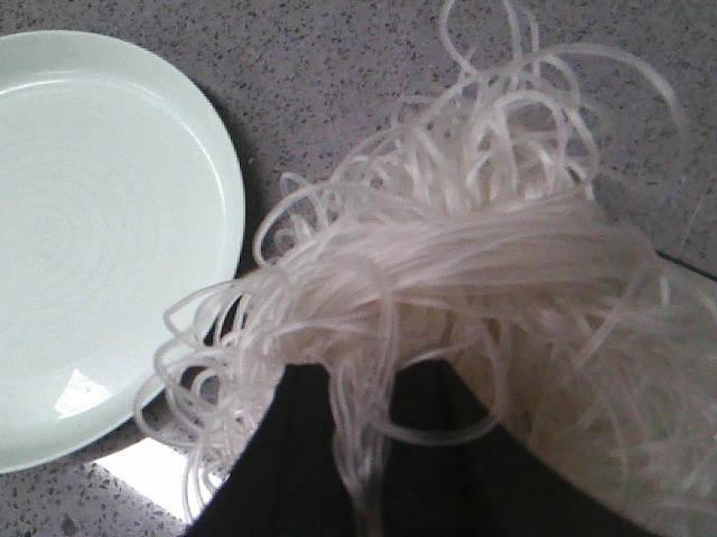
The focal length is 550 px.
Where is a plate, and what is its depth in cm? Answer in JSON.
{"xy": [123, 189], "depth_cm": 23.7}
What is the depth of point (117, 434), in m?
0.210
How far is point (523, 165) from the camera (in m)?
0.135
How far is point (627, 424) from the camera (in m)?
0.119
